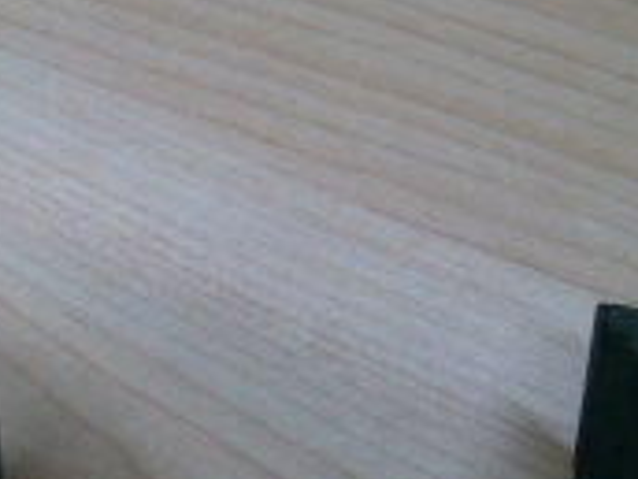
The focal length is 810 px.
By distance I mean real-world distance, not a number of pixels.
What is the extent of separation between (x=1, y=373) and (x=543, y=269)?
80 millimetres

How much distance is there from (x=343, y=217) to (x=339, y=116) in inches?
0.80

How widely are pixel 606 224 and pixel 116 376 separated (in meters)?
0.078

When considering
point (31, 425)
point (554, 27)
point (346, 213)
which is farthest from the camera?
point (554, 27)

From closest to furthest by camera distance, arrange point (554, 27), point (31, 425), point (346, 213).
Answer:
point (31, 425), point (346, 213), point (554, 27)

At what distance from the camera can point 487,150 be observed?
13.7 cm

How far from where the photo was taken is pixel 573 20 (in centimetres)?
15.6

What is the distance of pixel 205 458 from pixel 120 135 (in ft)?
0.184

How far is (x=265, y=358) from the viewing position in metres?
0.112

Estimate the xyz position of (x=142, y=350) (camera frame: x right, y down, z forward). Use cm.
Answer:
(-2.5, 1.6, 11.0)

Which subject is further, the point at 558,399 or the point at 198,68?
the point at 198,68

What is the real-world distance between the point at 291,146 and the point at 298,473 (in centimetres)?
5.4

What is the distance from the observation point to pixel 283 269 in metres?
0.120

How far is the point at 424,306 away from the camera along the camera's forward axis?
119 millimetres

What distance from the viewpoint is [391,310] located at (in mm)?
118

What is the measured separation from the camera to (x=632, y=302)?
123 mm

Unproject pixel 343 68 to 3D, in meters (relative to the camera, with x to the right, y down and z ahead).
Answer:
(0.004, -0.029, 0.144)

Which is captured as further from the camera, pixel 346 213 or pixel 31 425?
pixel 346 213

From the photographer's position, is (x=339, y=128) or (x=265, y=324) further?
(x=339, y=128)

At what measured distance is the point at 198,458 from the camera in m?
0.103

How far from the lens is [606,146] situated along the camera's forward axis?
140 mm

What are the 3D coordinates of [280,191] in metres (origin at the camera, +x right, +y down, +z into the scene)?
(-0.006, -0.007, 0.128)

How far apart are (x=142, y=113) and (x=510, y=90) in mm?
63
